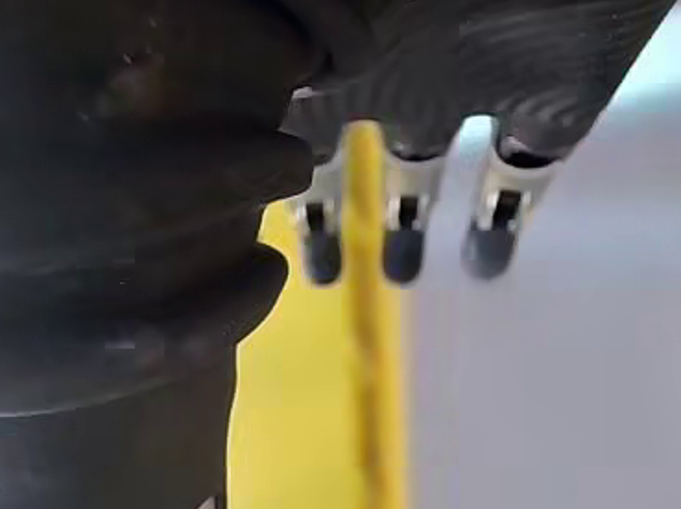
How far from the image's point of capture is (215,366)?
2.78 inches

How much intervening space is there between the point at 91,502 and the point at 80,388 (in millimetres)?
20

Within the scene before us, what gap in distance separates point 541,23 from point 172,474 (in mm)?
82

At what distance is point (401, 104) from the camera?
109 millimetres

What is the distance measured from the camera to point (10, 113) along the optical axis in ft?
0.163

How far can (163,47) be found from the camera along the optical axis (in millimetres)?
54

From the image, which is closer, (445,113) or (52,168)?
(52,168)

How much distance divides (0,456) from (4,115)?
3.9cm

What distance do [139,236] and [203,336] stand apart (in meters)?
0.015

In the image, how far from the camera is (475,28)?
0.088m

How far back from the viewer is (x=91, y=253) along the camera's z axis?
0.054 metres

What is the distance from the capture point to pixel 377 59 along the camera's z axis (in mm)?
85

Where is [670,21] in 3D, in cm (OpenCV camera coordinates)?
(41.0, -28.4, 75.5)

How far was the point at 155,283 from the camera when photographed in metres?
0.061

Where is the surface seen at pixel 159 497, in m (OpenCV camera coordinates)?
(-0.024, 0.032, 0.070)

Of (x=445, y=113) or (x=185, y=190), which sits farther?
(x=445, y=113)

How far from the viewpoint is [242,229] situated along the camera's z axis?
0.230 ft

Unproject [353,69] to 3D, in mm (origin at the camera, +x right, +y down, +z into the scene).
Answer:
(2, -24, 78)

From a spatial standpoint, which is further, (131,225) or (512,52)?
(512,52)

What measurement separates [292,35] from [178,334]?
36 millimetres
